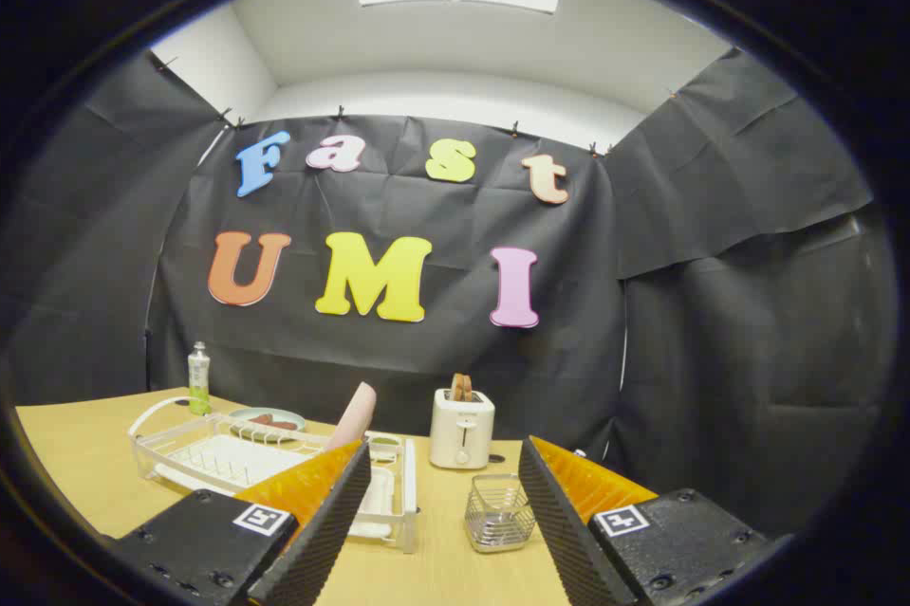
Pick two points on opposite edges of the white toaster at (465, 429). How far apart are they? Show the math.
True span ≈ 12.2 cm
Edge pixels: (431, 426), (492, 432)
Span in pixels = √((492 − 431)² + (432 − 426)²) = 61 px
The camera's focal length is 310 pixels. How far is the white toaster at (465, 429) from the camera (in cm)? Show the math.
Depth = focal length × true span / span in pixels = 310 × 12.2 / 61 = 62.0 cm
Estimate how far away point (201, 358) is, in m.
0.567
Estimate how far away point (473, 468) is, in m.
0.557
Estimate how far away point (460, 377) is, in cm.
69.1
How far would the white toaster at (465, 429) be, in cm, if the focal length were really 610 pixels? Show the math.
Depth = focal length × true span / span in pixels = 610 × 12.2 / 61 = 122.0 cm
